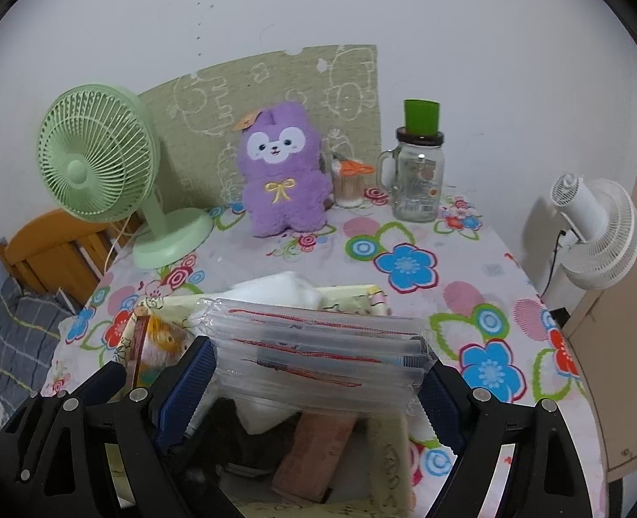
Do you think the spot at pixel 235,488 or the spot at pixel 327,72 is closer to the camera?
The spot at pixel 235,488.

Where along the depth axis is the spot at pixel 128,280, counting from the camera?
36.4 centimeters.

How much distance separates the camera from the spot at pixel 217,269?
36.3 centimeters.

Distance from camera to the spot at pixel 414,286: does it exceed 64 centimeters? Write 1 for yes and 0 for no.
0

